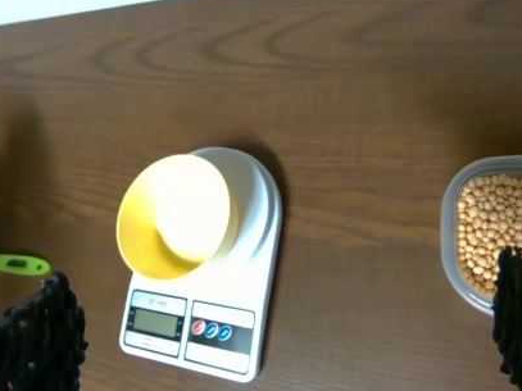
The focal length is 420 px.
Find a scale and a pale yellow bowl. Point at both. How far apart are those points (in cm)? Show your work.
Scale: pixel (193, 327), depth ≈ 40.1 cm
Pale yellow bowl: pixel (178, 223), depth ≈ 42.5 cm
Difference across the image ≈ 9.9 cm
Depth difference = 42.5 − 40.1 = 2.4 cm
Total distance = √(difference across the image² + depth difference²) = √(9.9² + 2.4²) = 10.2 cm
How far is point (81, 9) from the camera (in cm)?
69.2
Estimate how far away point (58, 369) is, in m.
0.085
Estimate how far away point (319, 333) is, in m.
0.378
